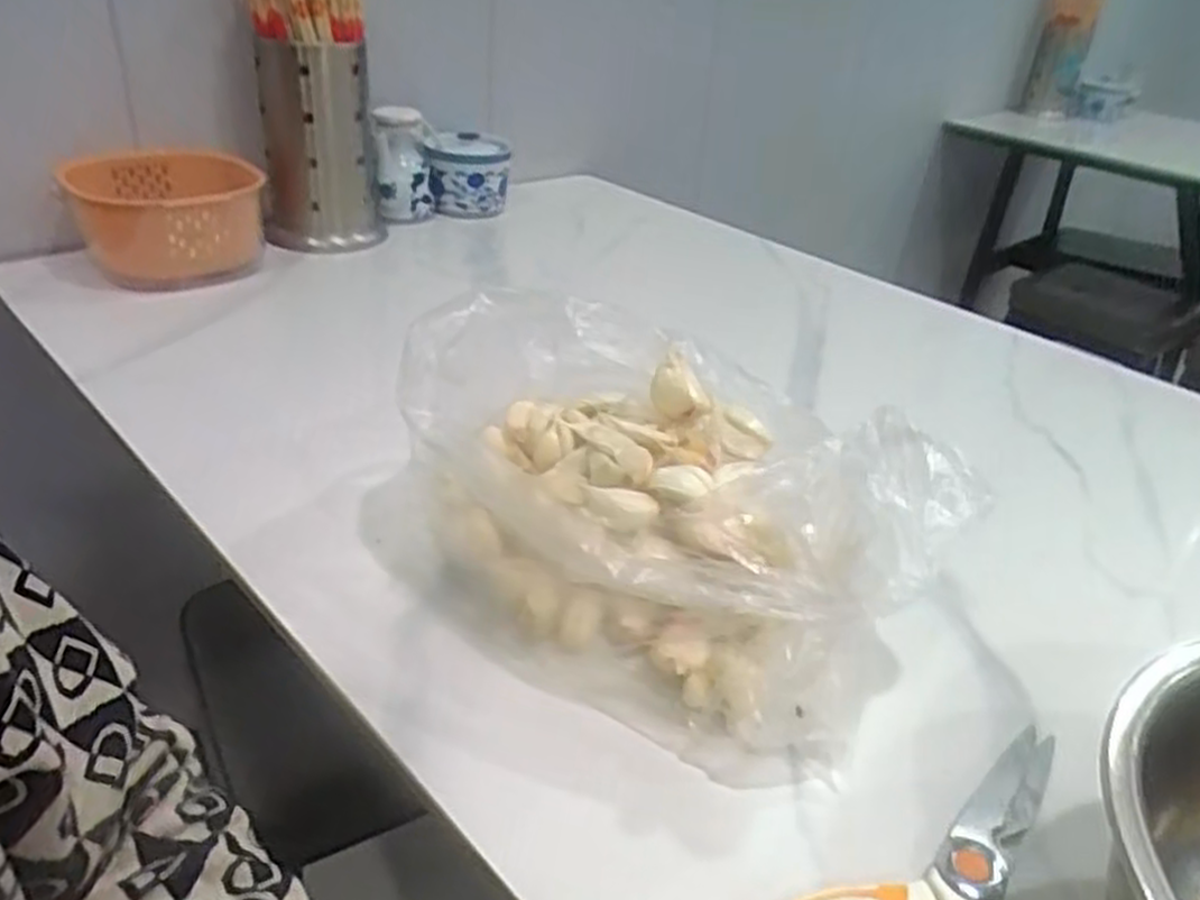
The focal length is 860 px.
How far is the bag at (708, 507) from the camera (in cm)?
43.0
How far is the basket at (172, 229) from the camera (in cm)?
73.4
